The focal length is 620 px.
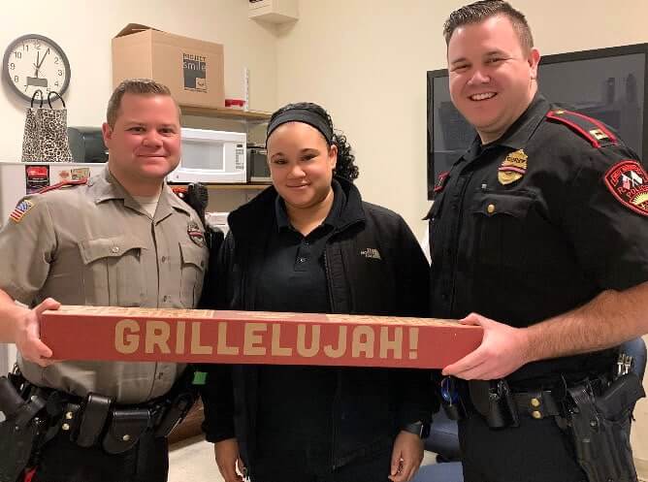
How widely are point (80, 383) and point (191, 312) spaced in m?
0.42

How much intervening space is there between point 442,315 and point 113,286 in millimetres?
821

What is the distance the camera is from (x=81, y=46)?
371 cm

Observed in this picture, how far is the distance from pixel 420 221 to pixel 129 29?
216 cm

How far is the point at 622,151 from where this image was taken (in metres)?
1.27

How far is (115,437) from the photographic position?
1.53 meters

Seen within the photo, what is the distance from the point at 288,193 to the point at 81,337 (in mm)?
621

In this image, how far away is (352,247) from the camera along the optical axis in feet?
5.28

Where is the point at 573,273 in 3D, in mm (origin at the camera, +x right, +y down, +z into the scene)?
(527, 68, 1308)

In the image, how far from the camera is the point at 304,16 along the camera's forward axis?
4.70m

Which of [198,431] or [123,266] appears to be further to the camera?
[198,431]

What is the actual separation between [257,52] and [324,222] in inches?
137

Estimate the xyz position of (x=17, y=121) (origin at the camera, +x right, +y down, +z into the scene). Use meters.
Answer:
(-1.69, -0.66, 3.42)

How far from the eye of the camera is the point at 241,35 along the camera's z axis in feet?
15.3

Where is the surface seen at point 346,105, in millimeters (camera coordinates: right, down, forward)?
(165, -982, 4480)

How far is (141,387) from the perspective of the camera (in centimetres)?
159

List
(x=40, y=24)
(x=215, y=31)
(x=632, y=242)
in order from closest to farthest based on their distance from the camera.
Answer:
(x=632, y=242)
(x=40, y=24)
(x=215, y=31)

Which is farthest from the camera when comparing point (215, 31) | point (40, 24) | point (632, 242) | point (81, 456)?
point (215, 31)

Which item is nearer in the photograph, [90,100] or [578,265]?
[578,265]

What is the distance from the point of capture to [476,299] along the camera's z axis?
139 cm

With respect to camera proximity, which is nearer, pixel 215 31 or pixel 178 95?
pixel 178 95

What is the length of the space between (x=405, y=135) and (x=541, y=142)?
285cm

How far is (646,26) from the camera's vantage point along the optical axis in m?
3.11
